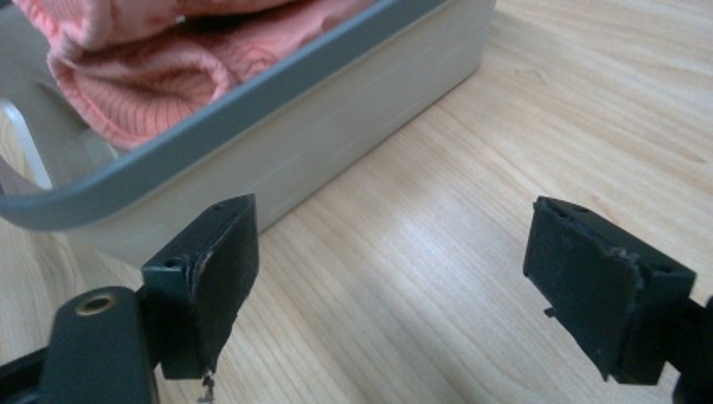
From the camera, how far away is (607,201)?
18.2 centimetres

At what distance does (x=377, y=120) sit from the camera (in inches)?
7.73

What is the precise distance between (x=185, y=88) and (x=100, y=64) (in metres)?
0.036

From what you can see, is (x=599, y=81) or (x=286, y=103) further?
(x=599, y=81)

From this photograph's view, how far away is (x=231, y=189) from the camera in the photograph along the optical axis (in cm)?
15.4

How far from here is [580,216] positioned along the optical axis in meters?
0.073

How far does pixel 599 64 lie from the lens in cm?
23.5

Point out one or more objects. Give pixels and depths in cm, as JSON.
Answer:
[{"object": "pink cloth", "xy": [152, 76], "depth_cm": 15.6}, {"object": "tub", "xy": [278, 127], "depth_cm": 14.8}]

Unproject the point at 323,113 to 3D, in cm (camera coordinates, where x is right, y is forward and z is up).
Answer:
(-1.4, 16.2, 3.9)

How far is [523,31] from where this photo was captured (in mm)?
263

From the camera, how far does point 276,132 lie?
150mm

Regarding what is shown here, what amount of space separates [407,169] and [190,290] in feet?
0.515

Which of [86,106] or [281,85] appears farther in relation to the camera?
[86,106]

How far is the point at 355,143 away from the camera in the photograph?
19.8 cm

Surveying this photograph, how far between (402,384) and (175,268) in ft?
0.382

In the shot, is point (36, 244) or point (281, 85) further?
point (36, 244)

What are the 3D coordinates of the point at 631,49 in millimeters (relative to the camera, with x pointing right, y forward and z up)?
(181, 239, 100)

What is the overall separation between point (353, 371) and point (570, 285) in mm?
109
